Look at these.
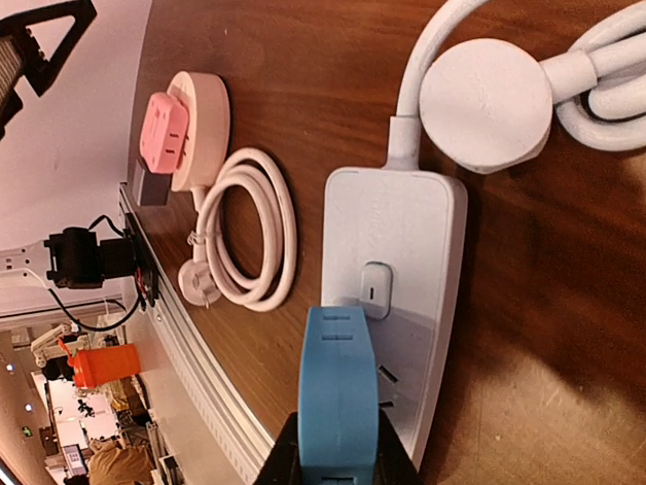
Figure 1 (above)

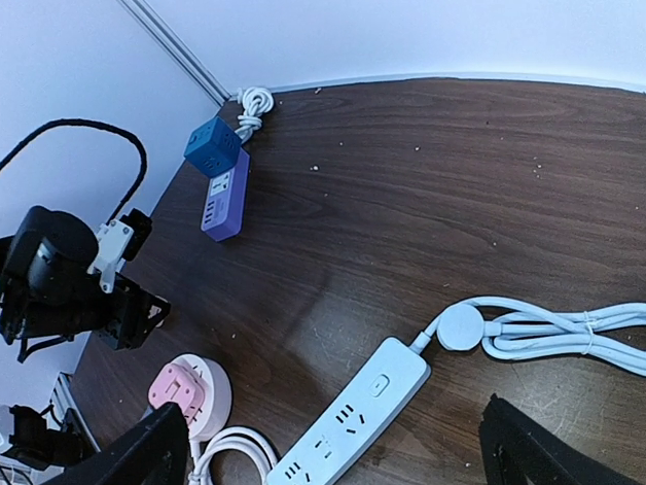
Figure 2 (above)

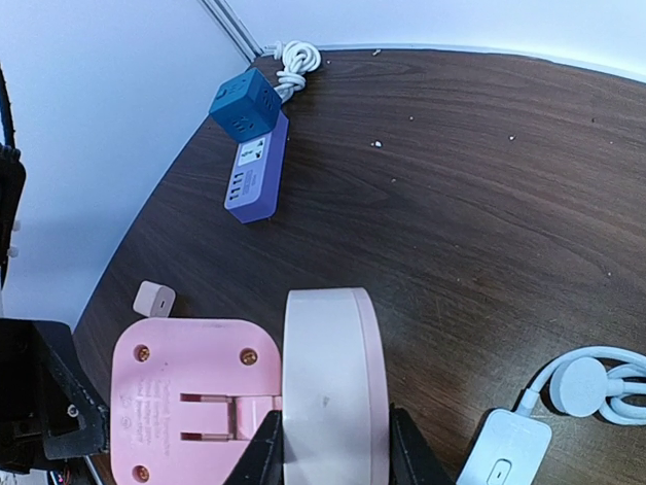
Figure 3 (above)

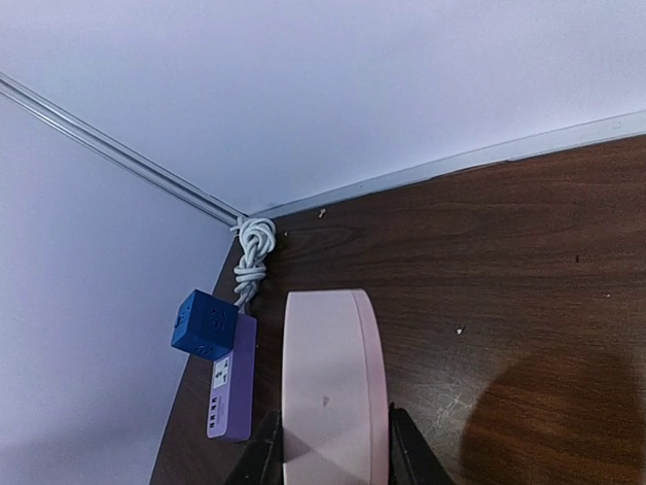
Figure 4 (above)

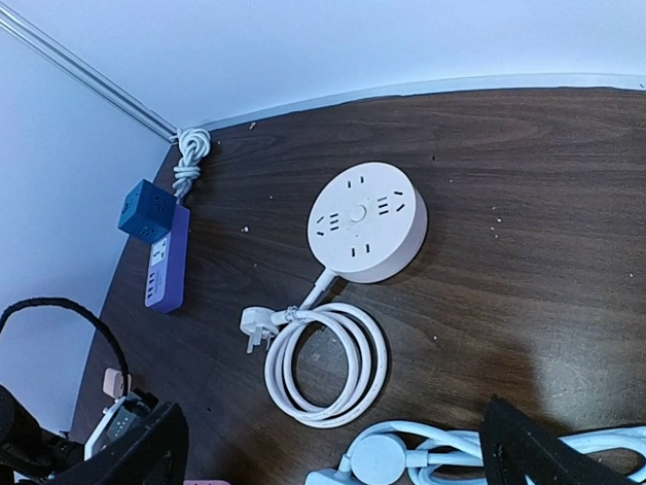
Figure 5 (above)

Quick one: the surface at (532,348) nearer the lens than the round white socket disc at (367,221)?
Yes.

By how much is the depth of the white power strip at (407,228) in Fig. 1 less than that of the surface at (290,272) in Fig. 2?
11.5 inches.

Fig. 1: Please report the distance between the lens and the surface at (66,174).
Approx. 21.4 inches.

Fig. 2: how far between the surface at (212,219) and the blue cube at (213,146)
Approx. 4.1 inches.

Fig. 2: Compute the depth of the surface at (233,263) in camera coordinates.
Approx. 17.6 inches.

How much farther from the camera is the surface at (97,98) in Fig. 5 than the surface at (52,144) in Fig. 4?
3.1 inches.

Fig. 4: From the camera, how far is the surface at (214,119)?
Approx. 15.7 inches.

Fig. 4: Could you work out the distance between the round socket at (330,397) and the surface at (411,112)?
Approx. 10.2 inches.

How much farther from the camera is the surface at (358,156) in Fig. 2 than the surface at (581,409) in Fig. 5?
10.6 inches.

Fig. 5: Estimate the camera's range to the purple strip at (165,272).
Approx. 16.6 inches.

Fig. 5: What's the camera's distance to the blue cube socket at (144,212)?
Approx. 16.4 inches.

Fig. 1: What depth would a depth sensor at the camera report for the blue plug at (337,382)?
Approx. 2.7 inches.

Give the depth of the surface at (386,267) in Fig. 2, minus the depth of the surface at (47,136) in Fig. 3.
-2.8 inches.

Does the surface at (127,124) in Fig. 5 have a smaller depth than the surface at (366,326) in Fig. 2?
No.

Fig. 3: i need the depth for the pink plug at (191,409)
Approx. 3.8 inches.

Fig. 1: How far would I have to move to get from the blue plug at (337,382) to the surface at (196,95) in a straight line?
Approx. 9.0 inches.

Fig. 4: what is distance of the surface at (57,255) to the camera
Approx. 19.5 inches.

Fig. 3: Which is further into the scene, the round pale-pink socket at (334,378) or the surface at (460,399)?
The surface at (460,399).

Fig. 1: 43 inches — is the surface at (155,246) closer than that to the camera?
Yes.

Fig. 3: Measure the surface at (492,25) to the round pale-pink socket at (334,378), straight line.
Approx. 17.4 inches.

